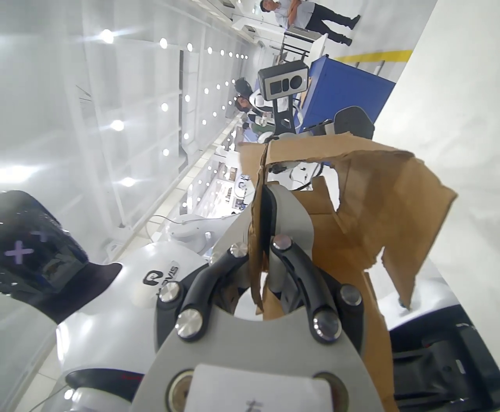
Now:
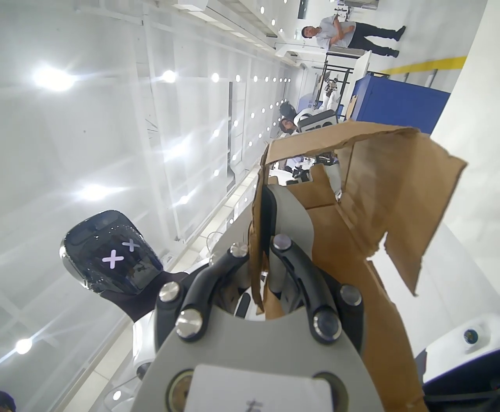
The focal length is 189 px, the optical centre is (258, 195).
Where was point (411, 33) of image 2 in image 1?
[364, 23]
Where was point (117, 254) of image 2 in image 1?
[24, 246]
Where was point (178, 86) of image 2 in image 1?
[118, 49]
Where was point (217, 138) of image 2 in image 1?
[166, 113]
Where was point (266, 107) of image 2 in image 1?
[222, 84]
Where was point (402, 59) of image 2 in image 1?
[355, 48]
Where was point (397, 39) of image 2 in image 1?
[352, 27]
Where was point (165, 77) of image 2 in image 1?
[102, 37]
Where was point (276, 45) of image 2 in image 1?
[233, 17]
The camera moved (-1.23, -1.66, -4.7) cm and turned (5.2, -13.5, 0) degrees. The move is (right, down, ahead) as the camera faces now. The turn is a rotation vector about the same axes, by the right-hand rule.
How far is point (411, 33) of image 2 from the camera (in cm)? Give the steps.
Same point in image 1: (364, 23)
Lens distortion: too large to triangulate
Depth by eye ≈ 237.0 cm
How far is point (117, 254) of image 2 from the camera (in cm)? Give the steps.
Same point in image 1: (24, 246)
Lens distortion: too large to triangulate
Depth by eye ≈ 40.6 cm
